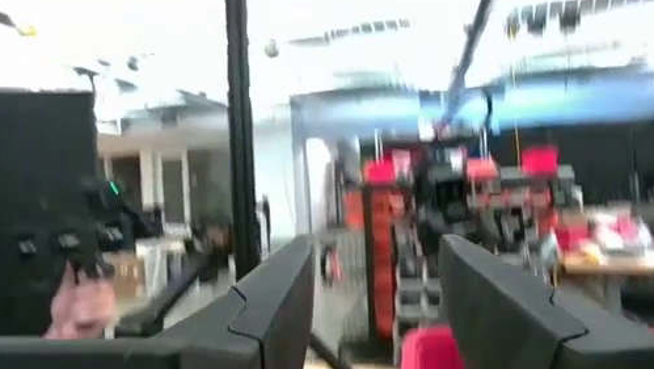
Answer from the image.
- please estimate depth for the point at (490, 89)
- 4.68 m
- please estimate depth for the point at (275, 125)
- 5.45 m
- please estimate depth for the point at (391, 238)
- 2.69 m
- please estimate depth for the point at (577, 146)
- 4.35 m
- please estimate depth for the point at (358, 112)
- 5.16 m
